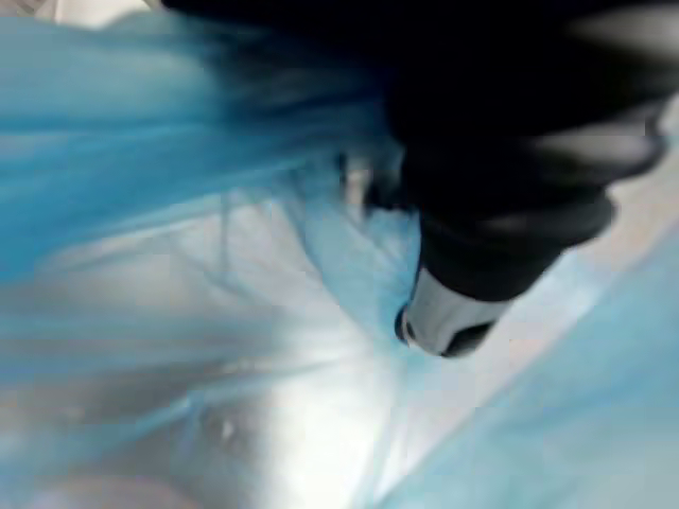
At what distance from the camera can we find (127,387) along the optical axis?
15.6 cm

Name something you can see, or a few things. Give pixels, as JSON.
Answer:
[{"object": "blue bag", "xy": [191, 265]}]

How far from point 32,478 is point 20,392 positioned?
0.038 meters

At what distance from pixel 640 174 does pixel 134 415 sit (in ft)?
0.662

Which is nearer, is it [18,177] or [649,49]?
[649,49]

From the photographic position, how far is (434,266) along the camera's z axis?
7.0 cm

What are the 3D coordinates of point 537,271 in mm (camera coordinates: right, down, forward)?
(38, 2, 64)

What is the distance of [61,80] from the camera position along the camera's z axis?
156 millimetres

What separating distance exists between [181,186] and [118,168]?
3.1 centimetres

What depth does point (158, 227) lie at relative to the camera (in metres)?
0.168

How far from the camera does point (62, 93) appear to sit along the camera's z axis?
15.6 centimetres

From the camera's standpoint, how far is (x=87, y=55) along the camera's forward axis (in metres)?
0.160

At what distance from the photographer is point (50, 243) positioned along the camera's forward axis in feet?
0.522

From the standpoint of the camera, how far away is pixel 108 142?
16.1 cm

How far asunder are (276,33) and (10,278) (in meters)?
0.168

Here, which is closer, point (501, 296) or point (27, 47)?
point (501, 296)

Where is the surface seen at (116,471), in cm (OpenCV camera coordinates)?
(-10.9, 9.7, 14.8)

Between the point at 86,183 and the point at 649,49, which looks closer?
the point at 649,49
